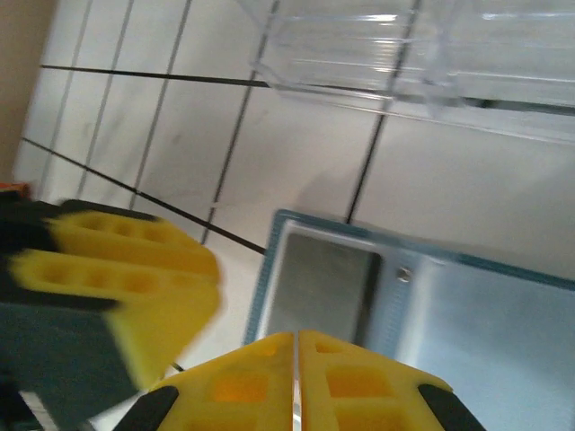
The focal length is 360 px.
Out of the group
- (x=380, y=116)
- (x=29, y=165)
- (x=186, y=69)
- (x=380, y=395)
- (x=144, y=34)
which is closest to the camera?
(x=380, y=395)

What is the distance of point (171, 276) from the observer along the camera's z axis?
0.121 meters

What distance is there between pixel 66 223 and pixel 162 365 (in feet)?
0.210

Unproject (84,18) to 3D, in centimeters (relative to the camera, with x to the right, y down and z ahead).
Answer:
(-23.6, -23.4, 40.9)

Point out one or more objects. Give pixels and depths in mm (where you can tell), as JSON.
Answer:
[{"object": "grey credit card", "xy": [323, 287], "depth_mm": 175}, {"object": "clear plastic tray", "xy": [404, 46]}]

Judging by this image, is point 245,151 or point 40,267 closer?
point 40,267

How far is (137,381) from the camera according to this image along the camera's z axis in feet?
0.362

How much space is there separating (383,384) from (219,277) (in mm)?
89

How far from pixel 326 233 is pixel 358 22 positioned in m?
0.117

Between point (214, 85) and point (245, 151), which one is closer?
point (245, 151)

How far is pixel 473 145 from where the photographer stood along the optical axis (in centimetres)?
15.3

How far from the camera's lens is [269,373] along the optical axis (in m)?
0.069

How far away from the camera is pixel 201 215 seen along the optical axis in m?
0.249

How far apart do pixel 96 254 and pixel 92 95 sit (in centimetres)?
31.2

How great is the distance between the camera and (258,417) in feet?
0.185

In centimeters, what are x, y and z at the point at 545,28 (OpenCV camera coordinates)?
(10.4, -7.7, 14.1)

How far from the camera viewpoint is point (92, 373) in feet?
0.347

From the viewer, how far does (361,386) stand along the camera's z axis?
72 millimetres
